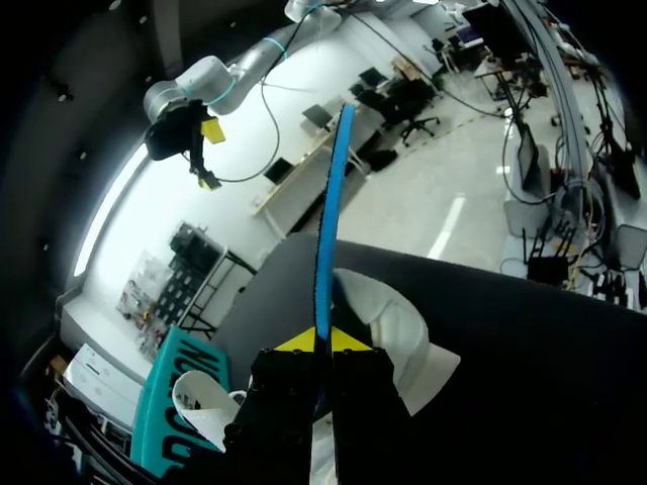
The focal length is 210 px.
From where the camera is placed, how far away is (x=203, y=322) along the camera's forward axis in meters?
2.66

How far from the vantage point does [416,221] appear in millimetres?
1482

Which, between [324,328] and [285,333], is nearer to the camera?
[324,328]

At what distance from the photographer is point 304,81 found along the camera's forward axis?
2.75 m

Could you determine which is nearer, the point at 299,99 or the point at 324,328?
the point at 324,328

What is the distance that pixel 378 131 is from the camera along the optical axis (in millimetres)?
3465

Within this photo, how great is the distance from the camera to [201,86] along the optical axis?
31.4 centimetres

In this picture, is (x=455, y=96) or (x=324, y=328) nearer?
(x=324, y=328)

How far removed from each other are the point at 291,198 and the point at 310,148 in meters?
0.82

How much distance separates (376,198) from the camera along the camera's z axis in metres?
2.14

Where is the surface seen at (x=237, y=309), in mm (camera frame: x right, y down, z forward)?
(-272, 193, 610)

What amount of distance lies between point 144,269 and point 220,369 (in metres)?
2.86

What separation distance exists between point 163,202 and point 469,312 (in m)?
3.15

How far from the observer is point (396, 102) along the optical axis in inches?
98.29

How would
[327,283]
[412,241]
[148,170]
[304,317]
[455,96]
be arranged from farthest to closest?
[455,96] → [148,170] → [412,241] → [304,317] → [327,283]

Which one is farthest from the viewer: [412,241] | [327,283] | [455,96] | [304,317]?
[455,96]

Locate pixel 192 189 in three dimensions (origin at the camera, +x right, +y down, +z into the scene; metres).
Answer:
(-1.750, -0.782, 2.378)

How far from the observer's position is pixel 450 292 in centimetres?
18.4

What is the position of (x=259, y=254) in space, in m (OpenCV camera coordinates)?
(-0.902, 0.083, 2.881)

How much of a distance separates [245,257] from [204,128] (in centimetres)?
275.4

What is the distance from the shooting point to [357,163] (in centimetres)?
275.0

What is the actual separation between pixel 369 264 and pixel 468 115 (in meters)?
2.73

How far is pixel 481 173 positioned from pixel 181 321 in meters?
3.38
